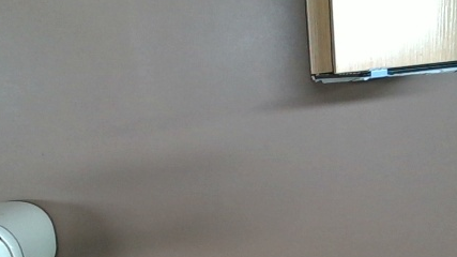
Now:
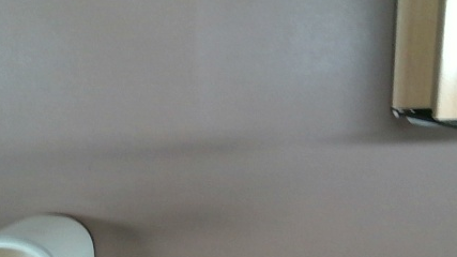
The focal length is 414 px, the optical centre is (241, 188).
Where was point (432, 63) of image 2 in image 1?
[328, 26]
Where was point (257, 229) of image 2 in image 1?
[204, 196]
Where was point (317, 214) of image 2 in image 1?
[256, 177]
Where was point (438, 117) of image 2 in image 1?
[337, 72]
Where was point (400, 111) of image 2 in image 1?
[317, 76]
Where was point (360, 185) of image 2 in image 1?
[291, 147]
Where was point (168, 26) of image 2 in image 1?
[102, 15]
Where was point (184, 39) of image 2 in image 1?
[118, 26]
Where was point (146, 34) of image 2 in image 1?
[82, 25]
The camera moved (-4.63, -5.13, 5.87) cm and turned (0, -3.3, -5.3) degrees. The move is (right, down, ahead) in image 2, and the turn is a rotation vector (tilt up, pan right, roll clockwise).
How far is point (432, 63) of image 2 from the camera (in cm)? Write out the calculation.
In image 1: (328, 26)
Lens distortion: small
With the camera's turn undone = (328, 26) rotated by (0, 3.3, 5.3) degrees = (368, 34)
Parallax in x = 368 - 432 = -64 px
Pixels from centre = 368 - 241 = 127 px
Depth = (focal length × move right - pixels from centre × move ahead) / parallax = (414 × (-4.63) - 127 × 5.87) / (-64) = (-1916.82 - 745.49) / (-64) = -2662.31 / (-64) = 41.6 cm
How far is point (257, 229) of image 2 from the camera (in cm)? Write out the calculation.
In image 1: (204, 196)
Lens distortion: small
With the camera's turn undone = (204, 196) rotated by (0, 3.3, 5.3) degrees = (227, 194)
Parallax in y = 194 - 229 = -35 px
Pixels from centre = 194 - 188 = 6 px
Depth = (focal length × move down - pixels from centre × move ahead) / parallax = (414 × (-5.13) - 6 × 5.87) / (-35) = (-2123.82 - 35.22) / (-35) = -2159.04 / (-35) = 61.7 cm
